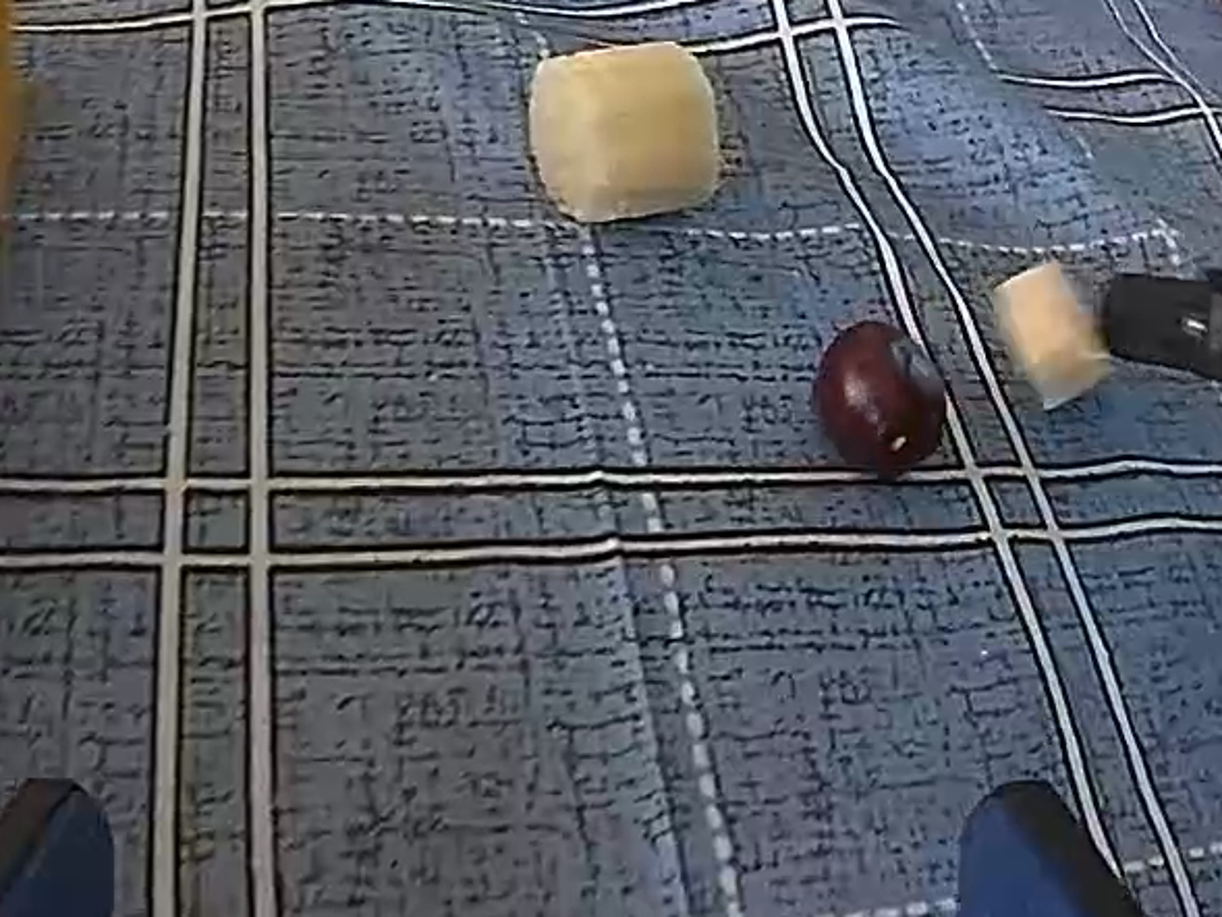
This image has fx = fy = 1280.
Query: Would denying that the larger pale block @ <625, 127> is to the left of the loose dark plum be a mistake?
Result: yes
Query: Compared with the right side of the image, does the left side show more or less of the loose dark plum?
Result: less
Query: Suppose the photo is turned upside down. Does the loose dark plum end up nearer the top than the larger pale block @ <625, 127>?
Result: yes
